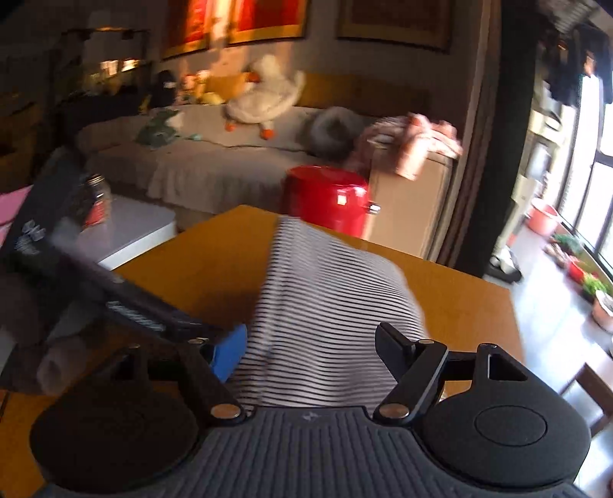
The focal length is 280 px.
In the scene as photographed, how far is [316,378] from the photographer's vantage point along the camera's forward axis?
15.5cm

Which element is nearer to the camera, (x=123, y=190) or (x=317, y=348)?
(x=317, y=348)

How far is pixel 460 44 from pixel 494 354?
1823mm

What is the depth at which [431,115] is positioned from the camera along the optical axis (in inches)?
53.47

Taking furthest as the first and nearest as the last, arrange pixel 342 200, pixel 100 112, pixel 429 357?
pixel 100 112 > pixel 342 200 > pixel 429 357

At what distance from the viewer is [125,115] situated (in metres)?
2.029

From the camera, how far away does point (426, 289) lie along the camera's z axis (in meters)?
0.381

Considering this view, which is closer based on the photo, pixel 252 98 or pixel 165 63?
pixel 252 98

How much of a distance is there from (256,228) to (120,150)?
171.4 cm

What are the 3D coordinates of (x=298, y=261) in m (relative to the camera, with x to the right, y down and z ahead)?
(-0.009, 0.001, 0.233)

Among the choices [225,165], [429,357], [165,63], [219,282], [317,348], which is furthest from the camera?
[165,63]

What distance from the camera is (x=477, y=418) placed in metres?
0.048

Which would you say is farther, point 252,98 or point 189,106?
point 189,106

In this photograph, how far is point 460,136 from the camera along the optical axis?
0.886m

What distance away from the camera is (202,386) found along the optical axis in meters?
0.064

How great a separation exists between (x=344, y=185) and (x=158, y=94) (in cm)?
228.1

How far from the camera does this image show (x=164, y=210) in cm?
82.1

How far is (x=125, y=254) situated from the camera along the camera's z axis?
24.60 inches

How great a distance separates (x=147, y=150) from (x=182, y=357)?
1862 mm

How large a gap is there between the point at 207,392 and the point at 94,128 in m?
2.644

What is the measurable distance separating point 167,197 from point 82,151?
1293 millimetres

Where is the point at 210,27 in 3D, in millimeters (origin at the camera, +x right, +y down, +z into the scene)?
(-840, -1963, 1712)

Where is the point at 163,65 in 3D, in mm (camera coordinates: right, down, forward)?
(-1432, -1903, 2063)
